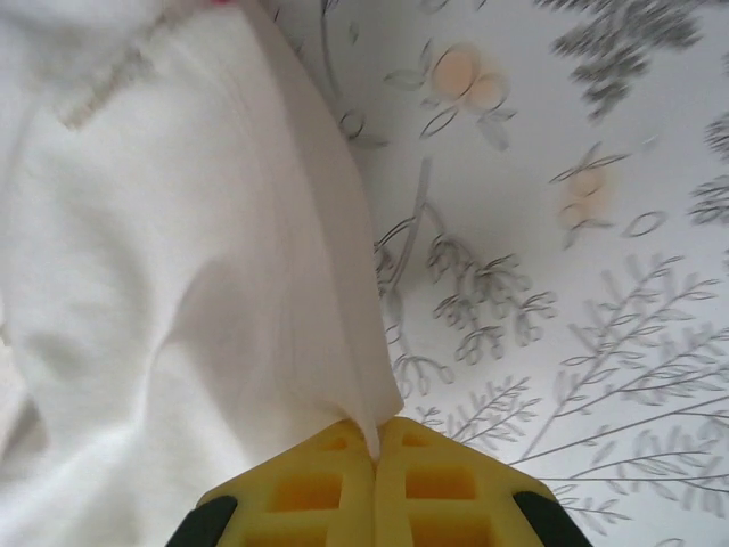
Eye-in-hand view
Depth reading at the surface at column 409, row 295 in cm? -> 12.8 cm
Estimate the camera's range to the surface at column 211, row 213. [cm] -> 13.3 cm
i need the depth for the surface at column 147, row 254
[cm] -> 14.1 cm
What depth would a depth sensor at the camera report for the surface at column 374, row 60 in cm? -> 11.9 cm
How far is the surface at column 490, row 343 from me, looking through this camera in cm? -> 12.4 cm
